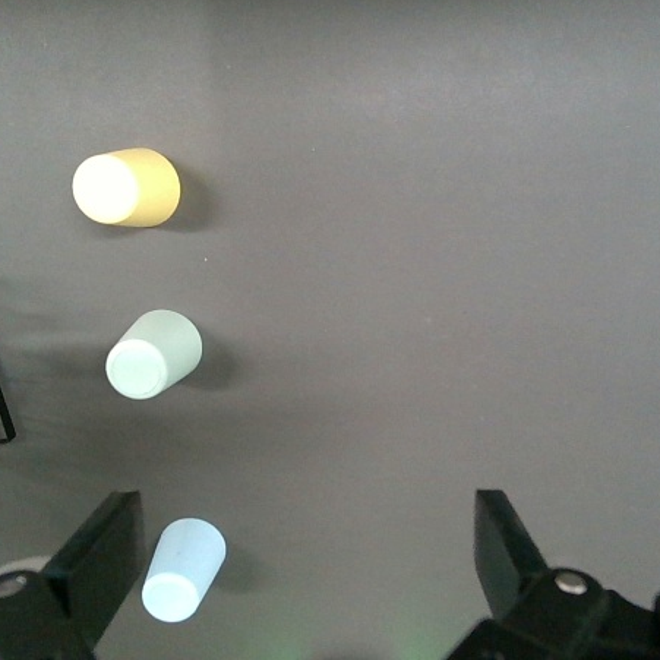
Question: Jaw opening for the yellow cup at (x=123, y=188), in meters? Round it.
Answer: 0.07 m

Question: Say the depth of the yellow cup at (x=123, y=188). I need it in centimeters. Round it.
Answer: 47 cm

